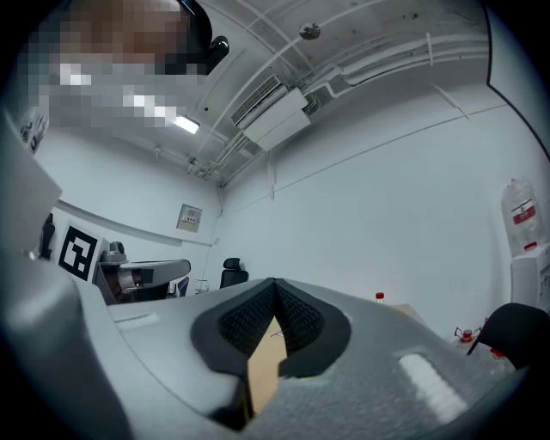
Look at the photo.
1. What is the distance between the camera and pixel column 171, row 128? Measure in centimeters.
166
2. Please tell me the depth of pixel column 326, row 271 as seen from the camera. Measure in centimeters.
105
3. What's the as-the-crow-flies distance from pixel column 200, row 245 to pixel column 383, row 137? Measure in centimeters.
336
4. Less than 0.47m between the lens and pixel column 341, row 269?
No.
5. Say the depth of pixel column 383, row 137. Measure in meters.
0.94
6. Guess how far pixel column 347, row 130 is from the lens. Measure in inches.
49
